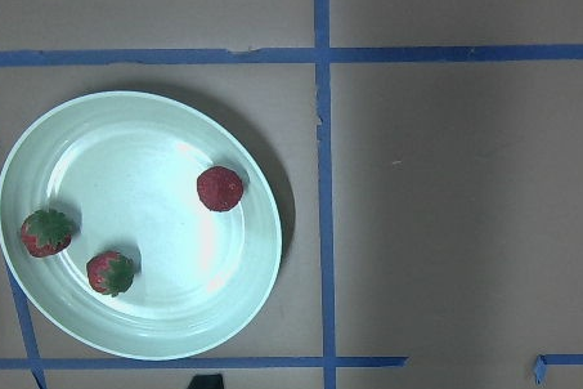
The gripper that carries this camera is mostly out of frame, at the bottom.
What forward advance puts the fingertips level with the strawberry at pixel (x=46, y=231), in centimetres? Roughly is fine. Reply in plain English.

The strawberry at pixel (x=46, y=231) lies ahead of the gripper tips, along the gripper axis, by 25 centimetres.

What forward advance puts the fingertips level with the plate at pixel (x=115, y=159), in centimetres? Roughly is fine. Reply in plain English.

The plate at pixel (x=115, y=159) lies ahead of the gripper tips, along the gripper axis, by 27 centimetres.

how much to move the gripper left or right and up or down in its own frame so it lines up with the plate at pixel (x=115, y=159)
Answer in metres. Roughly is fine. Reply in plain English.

In the gripper's own frame, pointing the fingers straight at the plate at pixel (x=115, y=159) calls for a shift of 0.19 metres to the left and 0.04 metres up.

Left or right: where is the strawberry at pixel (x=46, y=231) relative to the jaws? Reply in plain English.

To line up with the strawberry at pixel (x=46, y=231), the gripper must shift left.

